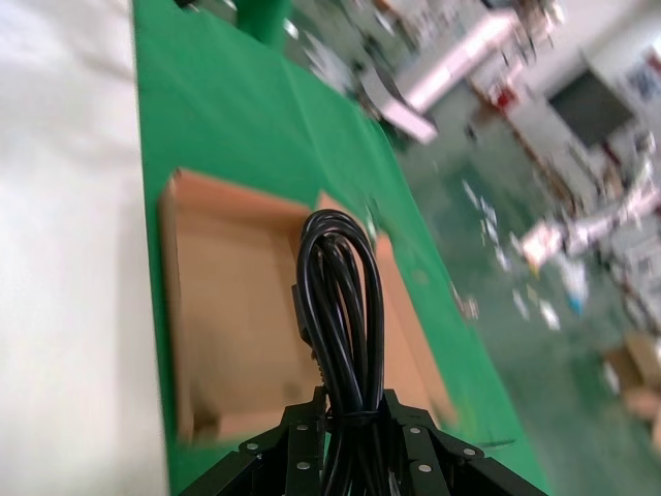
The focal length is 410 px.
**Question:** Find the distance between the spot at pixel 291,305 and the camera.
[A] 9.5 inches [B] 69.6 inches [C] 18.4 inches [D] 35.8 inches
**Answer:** C

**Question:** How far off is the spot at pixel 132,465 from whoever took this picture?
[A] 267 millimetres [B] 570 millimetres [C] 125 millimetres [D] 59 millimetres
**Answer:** A

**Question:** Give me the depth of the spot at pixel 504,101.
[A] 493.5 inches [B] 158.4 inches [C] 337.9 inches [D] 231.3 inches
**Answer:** D

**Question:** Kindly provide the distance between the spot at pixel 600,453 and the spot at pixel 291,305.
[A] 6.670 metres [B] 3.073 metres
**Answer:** B

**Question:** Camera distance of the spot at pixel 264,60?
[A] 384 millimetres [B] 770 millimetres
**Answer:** B

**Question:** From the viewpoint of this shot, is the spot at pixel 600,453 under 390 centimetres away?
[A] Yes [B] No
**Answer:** A

